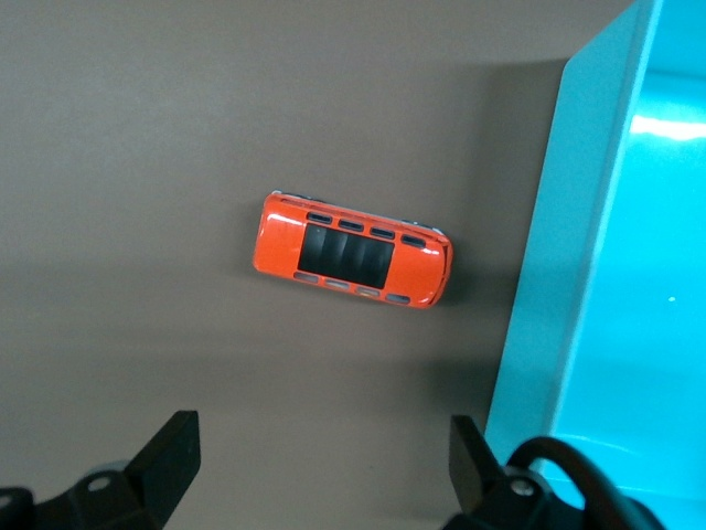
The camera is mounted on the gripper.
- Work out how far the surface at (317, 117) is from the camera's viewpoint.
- 28.2 centimetres
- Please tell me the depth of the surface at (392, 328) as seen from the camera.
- 30.6 centimetres
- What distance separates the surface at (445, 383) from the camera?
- 31.3 centimetres
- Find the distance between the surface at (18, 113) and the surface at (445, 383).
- 34.7 centimetres
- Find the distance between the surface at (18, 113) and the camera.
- 28.1 centimetres
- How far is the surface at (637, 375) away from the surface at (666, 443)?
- 6.2 centimetres
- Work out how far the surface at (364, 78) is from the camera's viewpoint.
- 27.7 centimetres
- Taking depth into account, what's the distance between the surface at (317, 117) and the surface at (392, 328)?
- 15.4 centimetres
